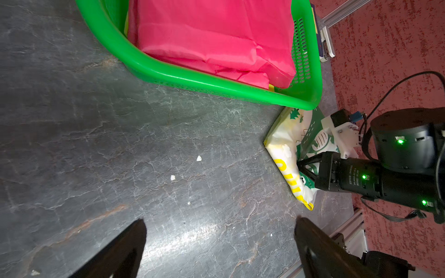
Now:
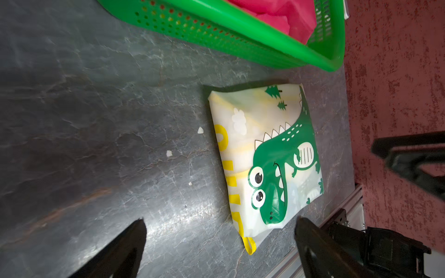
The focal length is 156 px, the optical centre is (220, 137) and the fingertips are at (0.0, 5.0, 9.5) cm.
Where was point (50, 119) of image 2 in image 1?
[90, 153]
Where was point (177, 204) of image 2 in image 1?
[177, 220]
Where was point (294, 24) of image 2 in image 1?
[275, 75]
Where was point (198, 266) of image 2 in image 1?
[193, 277]
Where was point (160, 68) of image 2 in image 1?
[169, 111]
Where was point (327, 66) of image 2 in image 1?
[303, 107]
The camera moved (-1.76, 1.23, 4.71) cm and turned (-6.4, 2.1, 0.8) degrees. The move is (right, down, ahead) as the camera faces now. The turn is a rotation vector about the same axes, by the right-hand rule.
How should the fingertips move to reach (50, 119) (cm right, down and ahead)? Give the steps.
Same point in image 1: (90, 153)
Lens distortion: small
Without the rotation = (90, 153) rotated by (6.4, -2.1, -0.8) degrees = (81, 138)
Shift in x = 81 - 50 = 31 px
Pixels from centre = 81 - 220 = -139 px
Depth = (focal length * move right - pixels from centre * move ahead) / shift = (156 * (-1.76) - (-139) * 4.71) / 31 = (-274.56 - (-654.69)) / 31 = 380.13 / 31 = 12.3 cm
Right of the camera: about -13.5 cm
Down from the camera: about -1.3 cm
From the fingertips = (right, down, depth) - fingertips = (-13.5, -1.3, 12.3) - (0.0, 5.0, 9.5) = (-13.5, -6.3, 2.8) cm
Between the fingers? no
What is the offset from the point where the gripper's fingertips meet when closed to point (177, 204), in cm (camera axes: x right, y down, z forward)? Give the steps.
Same point in image 1: (177, 220)
Lens distortion: small
Without the rotation = (177, 220) rotated by (6.4, -2.1, -0.8) degrees = (174, 200)
Shift in y = 200 - 204 = -4 px, too small to triangulate
Depth: about 18.2 cm
Right of the camera: about -5.1 cm
Down from the camera: about 7.2 cm
From the fingertips = (right, down, depth) - fingertips = (-5.1, 7.2, 18.2) - (0.0, 5.0, 9.5) = (-5.1, 2.2, 8.7) cm
Between the fingers? no
